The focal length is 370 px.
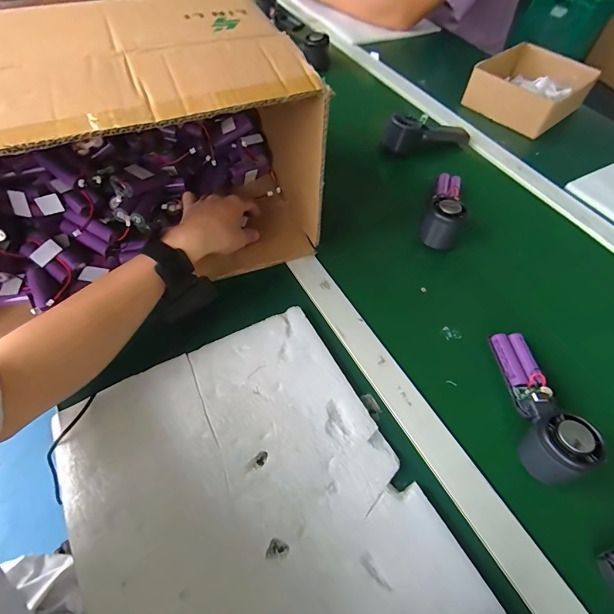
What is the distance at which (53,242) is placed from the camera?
438mm

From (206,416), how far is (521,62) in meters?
0.957

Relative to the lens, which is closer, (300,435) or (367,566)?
(367,566)

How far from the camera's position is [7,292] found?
0.431 m

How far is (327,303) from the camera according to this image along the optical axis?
46.9 centimetres

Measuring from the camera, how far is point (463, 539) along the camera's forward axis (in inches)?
12.68

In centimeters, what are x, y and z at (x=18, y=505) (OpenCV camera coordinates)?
(-76.0, 52.2, 97.3)

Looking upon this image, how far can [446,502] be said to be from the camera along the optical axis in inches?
13.29

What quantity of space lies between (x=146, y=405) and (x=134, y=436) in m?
0.031

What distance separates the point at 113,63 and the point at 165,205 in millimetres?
171

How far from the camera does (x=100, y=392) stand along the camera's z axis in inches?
15.00

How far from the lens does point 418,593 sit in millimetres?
296

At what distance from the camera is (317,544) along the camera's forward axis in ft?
1.036

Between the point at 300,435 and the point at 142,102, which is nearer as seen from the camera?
the point at 142,102

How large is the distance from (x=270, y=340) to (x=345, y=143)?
0.732 meters

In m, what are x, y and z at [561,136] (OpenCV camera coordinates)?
(0.495, -0.331, 0.718)

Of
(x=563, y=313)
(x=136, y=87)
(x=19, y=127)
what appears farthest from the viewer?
(x=563, y=313)

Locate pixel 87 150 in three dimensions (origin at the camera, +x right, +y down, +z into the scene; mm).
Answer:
(-264, -188, 444)

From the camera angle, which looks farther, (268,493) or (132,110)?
(268,493)

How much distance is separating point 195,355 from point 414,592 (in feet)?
0.969

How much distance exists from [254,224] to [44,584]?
48.3 centimetres

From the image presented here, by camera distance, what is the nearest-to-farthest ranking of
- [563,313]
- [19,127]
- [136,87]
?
1. [19,127]
2. [136,87]
3. [563,313]

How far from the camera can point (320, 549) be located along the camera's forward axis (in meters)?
0.314
